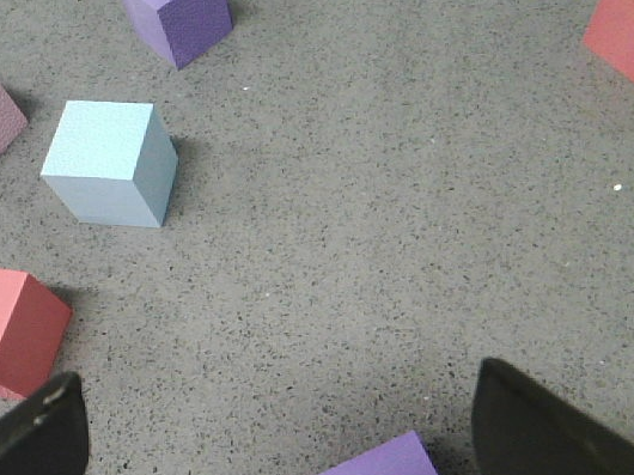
Operator: Given that the orange cube at (623, 32) won't move, must the purple cube at (177, 12) go left or right to reach it?
Robot: right
Operator: In this image, which way should the gripper move vertically to get farther from the orange cube at (623, 32)? Answer up or down.
Robot: down
Operator: Would going 20 centimeters forward leave the gripper's fingertips short of the purple cube at (177, 12)?
Robot: Yes.
